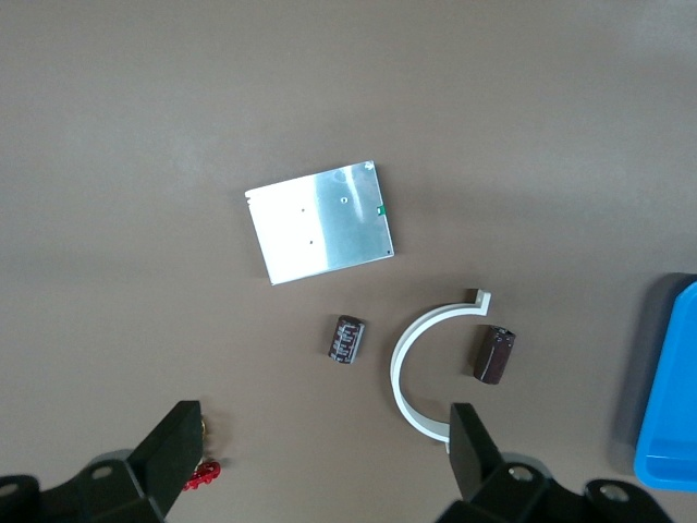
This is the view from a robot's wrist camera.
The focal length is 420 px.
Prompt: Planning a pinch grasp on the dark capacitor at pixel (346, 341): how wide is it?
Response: Looks like 3.0 centimeters.

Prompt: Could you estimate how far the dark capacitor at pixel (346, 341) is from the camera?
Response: Roughly 46.0 centimeters.

